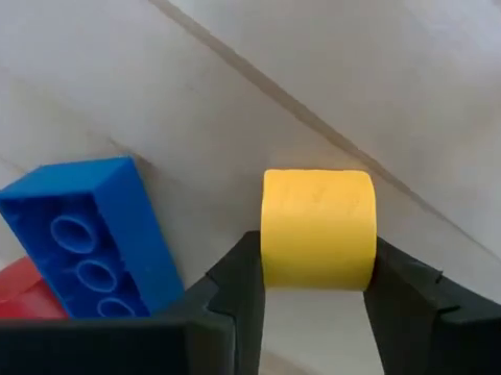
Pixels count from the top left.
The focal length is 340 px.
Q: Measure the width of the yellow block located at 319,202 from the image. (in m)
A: 0.029m
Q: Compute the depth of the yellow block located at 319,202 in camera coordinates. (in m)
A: 0.087m
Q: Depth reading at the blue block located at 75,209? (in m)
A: 0.088m
